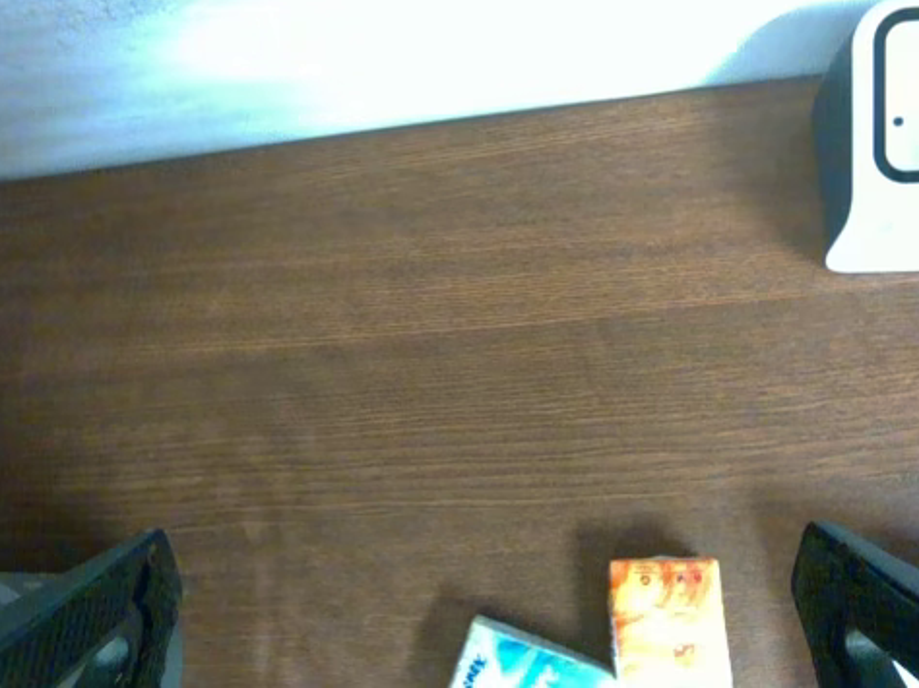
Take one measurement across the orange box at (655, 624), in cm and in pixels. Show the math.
Real size ~ 5.4 cm
Opposite edges: (612, 627), (725, 621)
Apparent size = sqrt((725 - 612)**2 + (627 - 621)**2) = 113 px
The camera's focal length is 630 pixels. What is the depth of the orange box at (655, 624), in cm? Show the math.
Distance from the camera = focal length * real size / apparent size = 630 * 5.4 / 113 = 30.1 cm
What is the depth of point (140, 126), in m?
0.420
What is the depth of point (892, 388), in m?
0.348
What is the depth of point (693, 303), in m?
0.375
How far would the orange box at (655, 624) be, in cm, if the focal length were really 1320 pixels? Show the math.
Distance from the camera = focal length * real size / apparent size = 1320 * 5.4 / 113 = 63.1 cm
